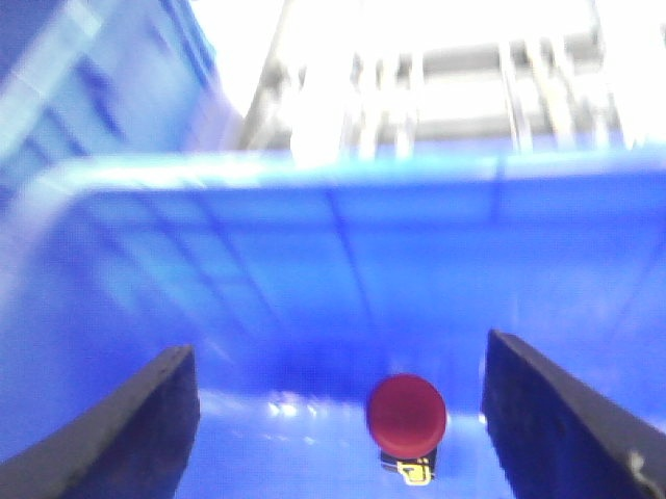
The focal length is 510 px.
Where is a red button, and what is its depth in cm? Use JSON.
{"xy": [406, 405], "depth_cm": 24.7}
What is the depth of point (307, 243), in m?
0.26
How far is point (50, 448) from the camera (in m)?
0.07
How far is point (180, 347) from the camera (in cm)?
11.0
